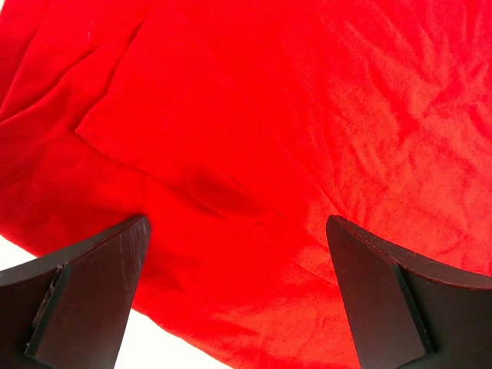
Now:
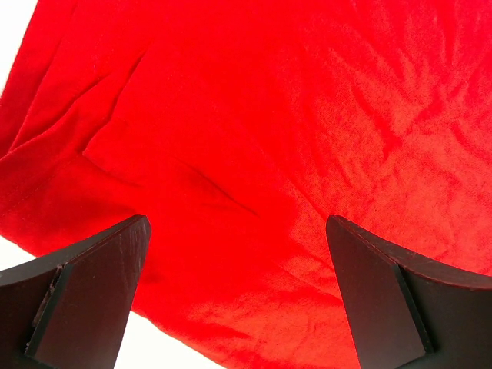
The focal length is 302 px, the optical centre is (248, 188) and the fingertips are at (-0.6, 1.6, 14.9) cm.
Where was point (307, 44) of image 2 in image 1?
[323, 16]
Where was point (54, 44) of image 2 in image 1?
[42, 6]
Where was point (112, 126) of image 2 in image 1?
[109, 101]
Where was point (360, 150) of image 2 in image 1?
[375, 134]
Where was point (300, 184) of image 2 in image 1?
[312, 170]
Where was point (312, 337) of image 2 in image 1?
[320, 333]
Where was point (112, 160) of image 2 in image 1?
[110, 140]
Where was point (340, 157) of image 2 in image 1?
[354, 142]
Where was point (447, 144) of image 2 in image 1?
[464, 128]
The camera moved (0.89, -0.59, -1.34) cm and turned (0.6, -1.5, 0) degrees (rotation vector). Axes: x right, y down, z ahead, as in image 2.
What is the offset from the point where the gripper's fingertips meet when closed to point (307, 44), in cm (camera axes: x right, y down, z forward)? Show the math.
Match in image 1: (323, 16)
Lens distortion: small
Without the rotation = (323, 16) rotated by (-0.6, 1.5, 0) degrees = (331, 19)
Shift in y = 19 - 44 = -25 px
Pixels from centre = 19 - 188 = -169 px
Depth = (focal length * move down - pixels from centre * move ahead) / shift = (302 * (-0.59) - (-169) * (-1.34)) / (-25) = (-178.18 - 226.46) / (-25) = -404.64 / (-25) = 16.2 cm
Right of the camera = (x - centre x) * depth / focal length = (307 - 248) * 16.2 / 302 = 3.2 cm
Down from the camera = (y - centre y) * depth / focal length = (44 - 188) * 16.2 / 302 = -7.7 cm
Offset = (right, down, depth) - fingertips = (3.2, -7.7, 16.2) - (-0.6, 1.6, 14.9) = (3.8, -9.3, 1.3) cm
If I closed now, would that point be between the fingertips? no
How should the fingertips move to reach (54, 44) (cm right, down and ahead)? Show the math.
Match in image 1: (42, 6)
Lens distortion: small
Without the rotation = (42, 6) rotated by (-0.6, 1.5, 0) degrees = (55, 13)
Shift in y = 13 - 44 = -31 px
Pixels from centre = 13 - 188 = -175 px
Depth = (focal length * move down - pixels from centre * move ahead) / shift = (302 * (-0.59) - (-175) * (-1.34)) / (-31) = (-178.18 - 234.5) / (-31) = -412.68 / (-31) = 13.3 cm
Right of the camera ≈ -8.6 cm
Down from the camera ≈ -6.5 cm
Offset = (right, down, depth) - fingertips = (-8.6, -6.5, 13.3) - (-0.6, 1.6, 14.9) = (-8.0, -8.1, -1.6) cm
If I closed now, would that point be between the fingertips? no
